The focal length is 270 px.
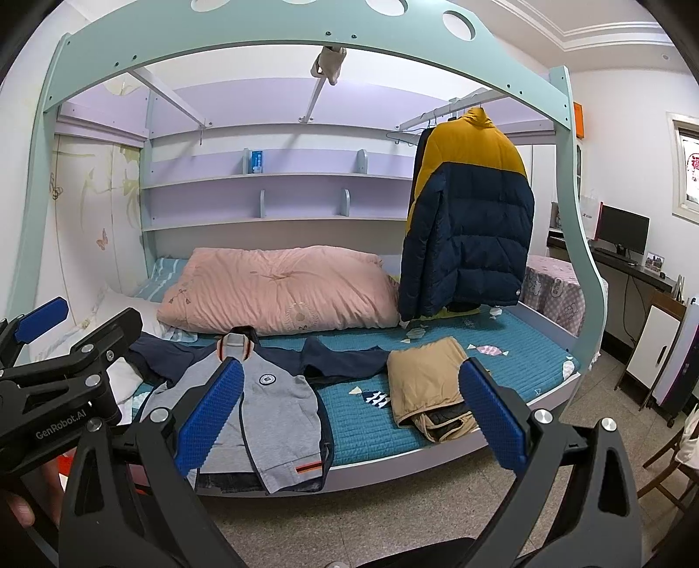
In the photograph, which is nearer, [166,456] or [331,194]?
[166,456]

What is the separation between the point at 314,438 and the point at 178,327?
710 millimetres

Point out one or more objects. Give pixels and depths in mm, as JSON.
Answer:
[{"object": "folded tan garment", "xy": [428, 384], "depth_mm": 635}]

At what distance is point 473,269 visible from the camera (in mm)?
962

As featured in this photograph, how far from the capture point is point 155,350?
699mm

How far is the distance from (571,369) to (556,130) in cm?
95.9

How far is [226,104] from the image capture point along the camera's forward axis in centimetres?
112.1

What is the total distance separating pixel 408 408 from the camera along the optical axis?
59.8cm

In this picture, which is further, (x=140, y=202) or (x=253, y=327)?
(x=140, y=202)

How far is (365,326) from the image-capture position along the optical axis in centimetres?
104.2

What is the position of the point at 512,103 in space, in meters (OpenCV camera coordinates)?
(0.767, -0.858, 0.870)

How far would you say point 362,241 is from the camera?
156.9 cm

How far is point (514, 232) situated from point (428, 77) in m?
1.272

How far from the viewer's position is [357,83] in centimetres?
126.4

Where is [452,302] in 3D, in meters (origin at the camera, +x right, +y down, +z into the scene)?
(0.448, 0.074, 1.109)

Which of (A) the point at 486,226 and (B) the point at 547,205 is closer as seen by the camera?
(A) the point at 486,226

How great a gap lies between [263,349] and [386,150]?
1.320 metres

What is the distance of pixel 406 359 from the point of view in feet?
2.403
